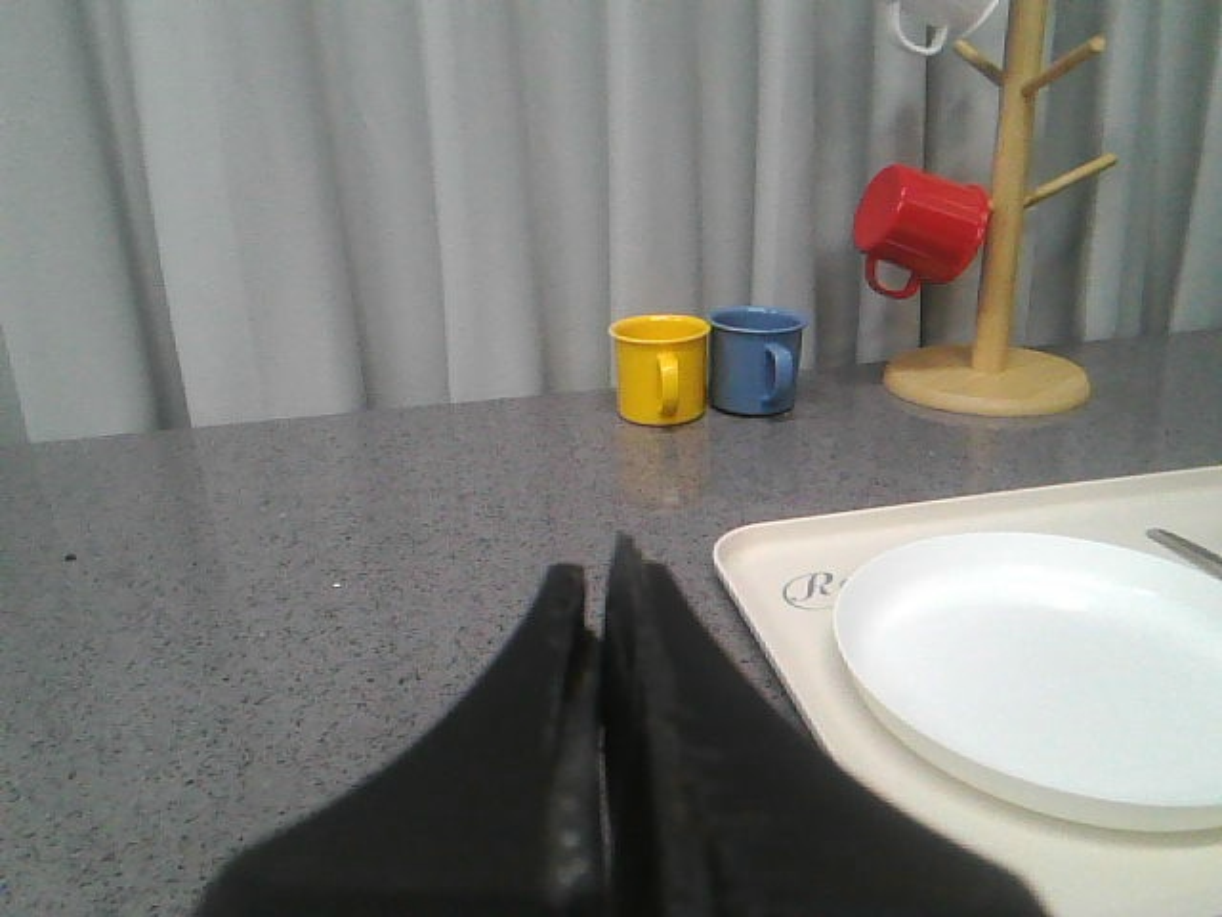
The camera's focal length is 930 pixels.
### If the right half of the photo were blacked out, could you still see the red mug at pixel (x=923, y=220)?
no

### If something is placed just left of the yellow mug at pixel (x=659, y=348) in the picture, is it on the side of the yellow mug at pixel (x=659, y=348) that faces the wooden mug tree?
no

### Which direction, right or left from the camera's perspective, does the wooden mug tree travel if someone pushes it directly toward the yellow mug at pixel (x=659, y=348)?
left

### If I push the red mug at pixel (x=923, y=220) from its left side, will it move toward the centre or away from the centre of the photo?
away from the centre

